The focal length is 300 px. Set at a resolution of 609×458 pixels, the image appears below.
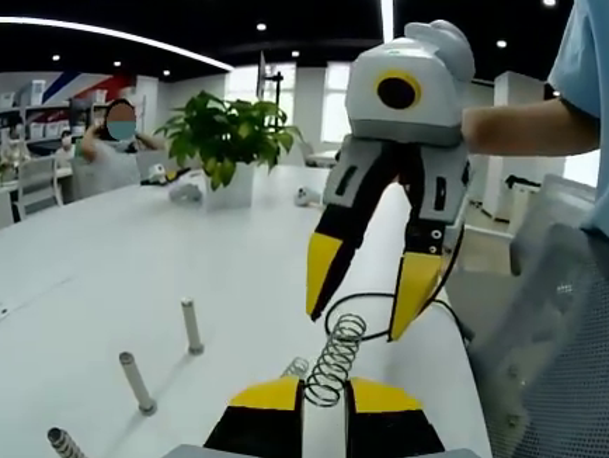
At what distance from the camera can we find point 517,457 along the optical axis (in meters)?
0.146

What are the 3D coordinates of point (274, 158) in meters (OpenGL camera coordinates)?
(-0.089, 0.205, -0.838)

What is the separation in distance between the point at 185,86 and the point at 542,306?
7.020 m

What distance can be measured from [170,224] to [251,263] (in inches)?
12.07

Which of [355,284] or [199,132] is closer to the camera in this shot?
[355,284]

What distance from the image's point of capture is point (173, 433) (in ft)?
0.541

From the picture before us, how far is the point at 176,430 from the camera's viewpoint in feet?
0.551

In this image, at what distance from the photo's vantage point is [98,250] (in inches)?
18.91

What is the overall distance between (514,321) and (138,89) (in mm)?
7087

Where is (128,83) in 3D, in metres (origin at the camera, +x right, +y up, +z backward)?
(-3.804, 3.103, -4.951)

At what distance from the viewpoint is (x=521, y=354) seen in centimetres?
20.6

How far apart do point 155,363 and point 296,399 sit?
8.58 inches

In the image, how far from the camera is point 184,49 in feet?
14.347

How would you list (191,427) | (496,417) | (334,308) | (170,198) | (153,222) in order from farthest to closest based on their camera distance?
(170,198), (153,222), (334,308), (496,417), (191,427)

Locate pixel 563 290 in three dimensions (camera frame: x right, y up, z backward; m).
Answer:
(0.233, -0.053, -0.187)

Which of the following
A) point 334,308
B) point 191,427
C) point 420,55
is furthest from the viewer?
point 334,308

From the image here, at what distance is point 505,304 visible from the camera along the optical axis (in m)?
0.243

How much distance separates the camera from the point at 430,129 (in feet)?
0.554

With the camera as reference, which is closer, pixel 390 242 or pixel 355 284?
pixel 355 284

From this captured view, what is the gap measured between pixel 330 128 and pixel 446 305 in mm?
5291

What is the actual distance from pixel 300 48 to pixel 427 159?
213.10 inches

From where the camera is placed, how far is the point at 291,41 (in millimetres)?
4373
